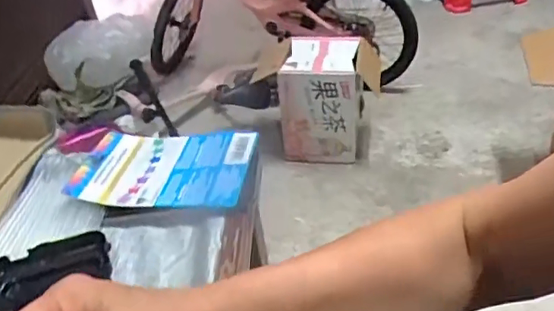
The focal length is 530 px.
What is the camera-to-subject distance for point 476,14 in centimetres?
239.7

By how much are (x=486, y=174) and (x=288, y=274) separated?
1339 mm

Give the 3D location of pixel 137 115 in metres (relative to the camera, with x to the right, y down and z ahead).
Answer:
(-0.463, -0.132, 1.771)

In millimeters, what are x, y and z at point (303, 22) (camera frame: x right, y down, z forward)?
(95, -471, 1884)

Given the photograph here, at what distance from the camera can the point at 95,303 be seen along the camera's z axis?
325mm

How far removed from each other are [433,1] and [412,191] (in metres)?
1.404

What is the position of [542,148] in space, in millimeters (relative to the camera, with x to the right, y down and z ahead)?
(861, -23, 1724)

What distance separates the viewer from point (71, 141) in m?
1.693

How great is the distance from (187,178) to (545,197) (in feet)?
1.067

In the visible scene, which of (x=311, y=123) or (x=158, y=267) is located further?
(x=311, y=123)

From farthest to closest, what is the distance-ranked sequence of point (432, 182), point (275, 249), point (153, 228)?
point (432, 182) → point (275, 249) → point (153, 228)

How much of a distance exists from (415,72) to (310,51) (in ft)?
1.723

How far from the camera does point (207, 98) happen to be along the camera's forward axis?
1830 millimetres

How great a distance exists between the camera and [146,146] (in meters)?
0.589

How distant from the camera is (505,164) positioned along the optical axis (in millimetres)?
1607

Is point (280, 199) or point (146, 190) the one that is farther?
point (280, 199)

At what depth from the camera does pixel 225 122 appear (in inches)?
73.26

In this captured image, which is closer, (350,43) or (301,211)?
(301,211)

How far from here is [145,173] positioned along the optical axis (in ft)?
1.824

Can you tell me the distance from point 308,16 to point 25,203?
1.472m

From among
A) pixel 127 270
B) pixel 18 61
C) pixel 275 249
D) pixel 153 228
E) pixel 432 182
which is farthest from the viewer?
pixel 18 61

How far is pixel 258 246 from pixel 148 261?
0.322 feet

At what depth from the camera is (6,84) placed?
1814mm
